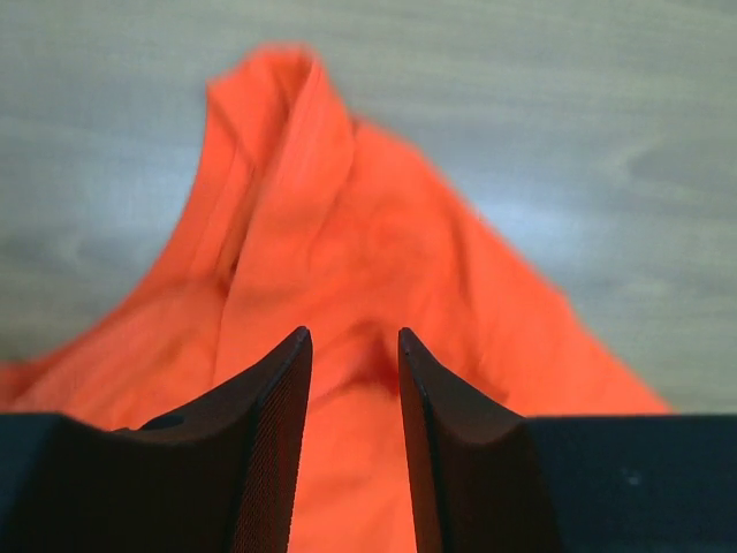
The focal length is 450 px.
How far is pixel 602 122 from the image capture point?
257 millimetres

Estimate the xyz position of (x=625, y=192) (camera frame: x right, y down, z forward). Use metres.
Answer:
(0.151, -0.053, 0.266)

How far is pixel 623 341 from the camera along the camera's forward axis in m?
0.28

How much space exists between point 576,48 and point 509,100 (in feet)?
0.16

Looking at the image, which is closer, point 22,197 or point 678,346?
point 22,197

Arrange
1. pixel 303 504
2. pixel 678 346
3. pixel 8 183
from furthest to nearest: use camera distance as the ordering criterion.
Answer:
pixel 678 346 > pixel 303 504 > pixel 8 183

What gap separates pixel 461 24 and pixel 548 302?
6.35 inches

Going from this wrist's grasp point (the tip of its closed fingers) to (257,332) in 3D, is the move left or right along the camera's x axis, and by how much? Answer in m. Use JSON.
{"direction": "left", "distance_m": 0.052}

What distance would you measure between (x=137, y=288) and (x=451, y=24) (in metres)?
0.21

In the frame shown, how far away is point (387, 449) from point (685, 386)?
20.2 centimetres

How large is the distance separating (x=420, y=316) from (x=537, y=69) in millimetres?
150

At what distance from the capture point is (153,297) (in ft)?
0.73

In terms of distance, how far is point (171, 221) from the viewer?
22.6 cm

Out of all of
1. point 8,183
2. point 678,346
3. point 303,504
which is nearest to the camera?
point 8,183

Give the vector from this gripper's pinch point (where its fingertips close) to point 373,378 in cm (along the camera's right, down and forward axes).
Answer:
(0.8, 3.5, 10.2)

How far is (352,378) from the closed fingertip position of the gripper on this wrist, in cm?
10.3

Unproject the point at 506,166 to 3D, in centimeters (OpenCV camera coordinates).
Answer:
(7.5, -6.4, 25.1)

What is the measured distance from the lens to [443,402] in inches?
3.37

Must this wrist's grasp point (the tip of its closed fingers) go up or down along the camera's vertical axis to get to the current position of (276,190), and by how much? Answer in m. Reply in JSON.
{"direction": "up", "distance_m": 0.063}

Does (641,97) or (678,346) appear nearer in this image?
(641,97)

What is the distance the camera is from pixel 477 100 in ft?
0.80

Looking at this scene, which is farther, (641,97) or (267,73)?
(641,97)

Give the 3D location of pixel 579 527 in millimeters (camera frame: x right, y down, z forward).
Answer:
(13, 16, 29)

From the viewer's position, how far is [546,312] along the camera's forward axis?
0.875 ft

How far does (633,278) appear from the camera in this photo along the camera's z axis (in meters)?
0.28

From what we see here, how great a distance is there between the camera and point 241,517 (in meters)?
0.07

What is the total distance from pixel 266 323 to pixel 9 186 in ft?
0.45
